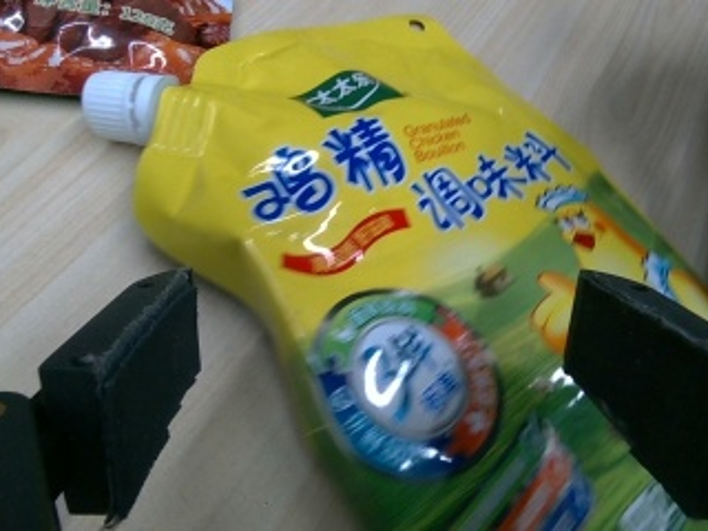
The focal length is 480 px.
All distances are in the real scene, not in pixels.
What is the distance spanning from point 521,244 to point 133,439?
100 millimetres

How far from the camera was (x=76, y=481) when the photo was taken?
0.06 meters

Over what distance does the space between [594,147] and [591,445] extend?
0.429 feet

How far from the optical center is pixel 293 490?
0.11 metres

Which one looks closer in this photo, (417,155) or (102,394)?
(102,394)

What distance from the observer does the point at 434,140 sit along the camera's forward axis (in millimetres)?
140

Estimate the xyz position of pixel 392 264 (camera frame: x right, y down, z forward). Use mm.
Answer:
(9, 0, 118)

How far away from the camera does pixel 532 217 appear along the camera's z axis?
13.3cm

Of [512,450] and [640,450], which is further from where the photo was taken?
[512,450]

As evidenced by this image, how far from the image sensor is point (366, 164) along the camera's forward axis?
0.13 metres

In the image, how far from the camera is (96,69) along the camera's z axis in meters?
0.15

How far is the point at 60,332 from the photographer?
0.12 meters

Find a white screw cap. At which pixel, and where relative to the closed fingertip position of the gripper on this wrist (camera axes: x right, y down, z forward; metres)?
(125, 105), offset (-0.072, -0.053, 0.021)

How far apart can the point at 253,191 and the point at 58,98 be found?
0.274 ft

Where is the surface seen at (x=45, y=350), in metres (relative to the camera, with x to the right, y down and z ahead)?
(-0.076, 0.021, 0.115)

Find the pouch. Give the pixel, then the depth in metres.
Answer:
(403,253), 0.120 metres

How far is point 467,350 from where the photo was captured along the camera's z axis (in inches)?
4.33

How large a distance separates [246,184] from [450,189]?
0.05 metres

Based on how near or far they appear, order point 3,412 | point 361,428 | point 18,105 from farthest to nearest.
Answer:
point 18,105 > point 361,428 > point 3,412
